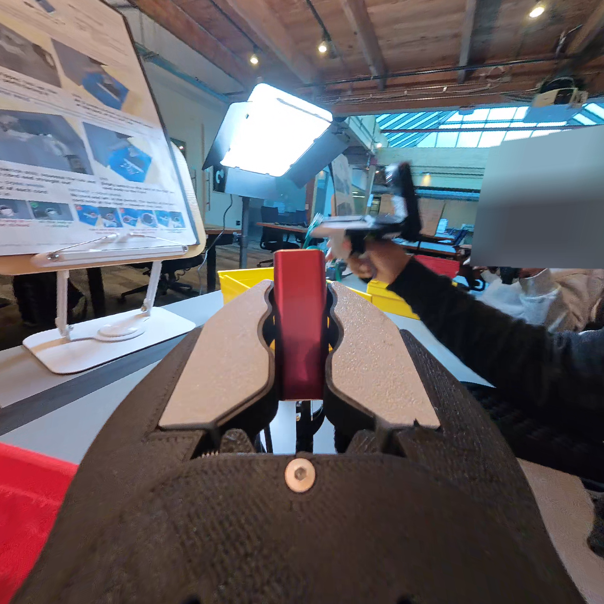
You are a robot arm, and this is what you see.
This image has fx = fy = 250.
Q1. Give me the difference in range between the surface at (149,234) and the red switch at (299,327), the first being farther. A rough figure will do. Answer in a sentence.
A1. Taking the red switch at (299,327) as the reference, the surface at (149,234) is farther away by 33 cm.

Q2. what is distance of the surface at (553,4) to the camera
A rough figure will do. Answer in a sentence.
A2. Along the camera's viewing axis, the surface at (553,4) is 277 cm out.

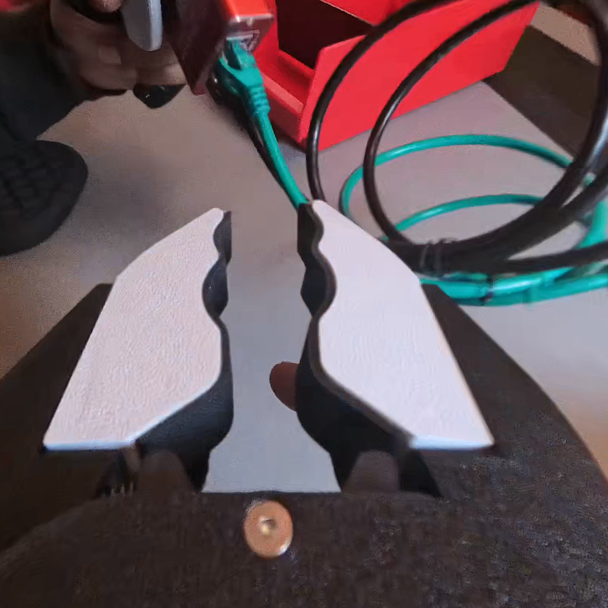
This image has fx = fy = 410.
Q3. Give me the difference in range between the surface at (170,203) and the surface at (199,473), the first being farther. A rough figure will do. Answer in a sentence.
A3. Taking the surface at (199,473) as the reference, the surface at (170,203) is farther away by 10 cm.

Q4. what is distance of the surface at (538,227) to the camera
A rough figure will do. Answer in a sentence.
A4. Along the camera's viewing axis, the surface at (538,227) is 12 cm out.

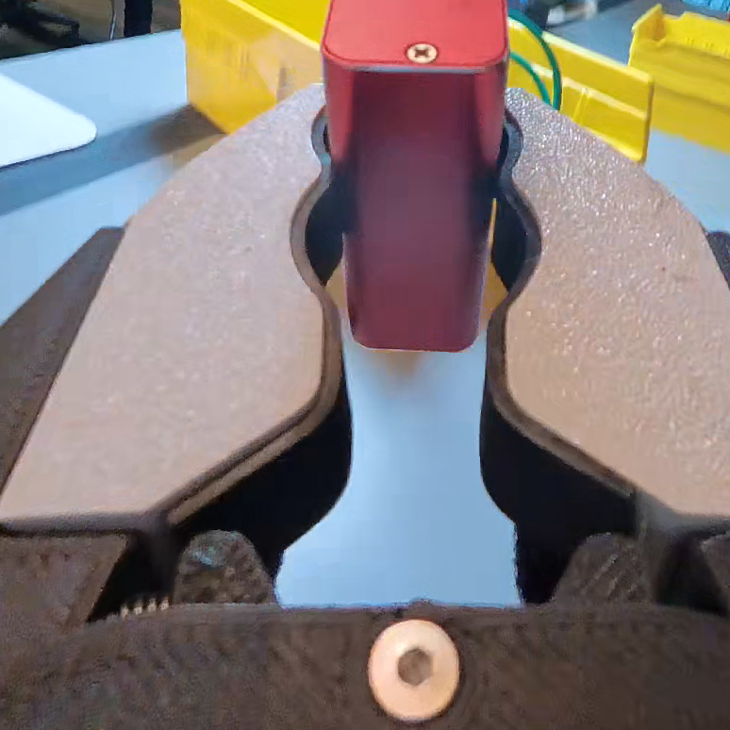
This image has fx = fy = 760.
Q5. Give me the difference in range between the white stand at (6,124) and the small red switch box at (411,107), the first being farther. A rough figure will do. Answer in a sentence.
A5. Taking the small red switch box at (411,107) as the reference, the white stand at (6,124) is farther away by 39 cm.

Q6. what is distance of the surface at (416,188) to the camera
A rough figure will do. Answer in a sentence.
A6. Along the camera's viewing axis, the surface at (416,188) is 10 cm out.

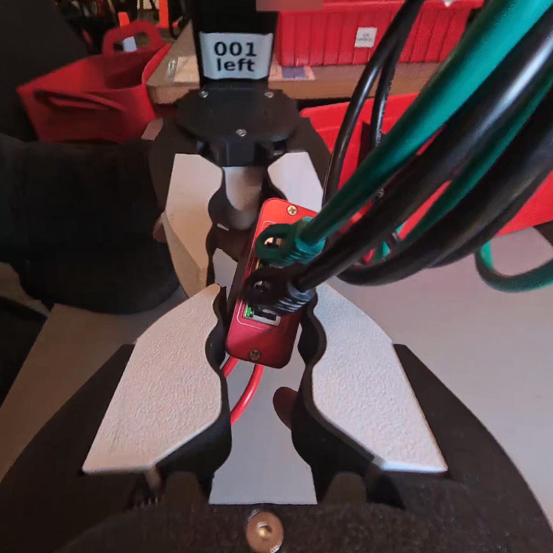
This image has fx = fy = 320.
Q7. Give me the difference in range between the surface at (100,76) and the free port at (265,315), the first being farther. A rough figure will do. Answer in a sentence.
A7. Taking the free port at (265,315) as the reference, the surface at (100,76) is farther away by 87 cm.

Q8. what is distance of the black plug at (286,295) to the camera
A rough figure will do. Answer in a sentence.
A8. Along the camera's viewing axis, the black plug at (286,295) is 9 cm out.

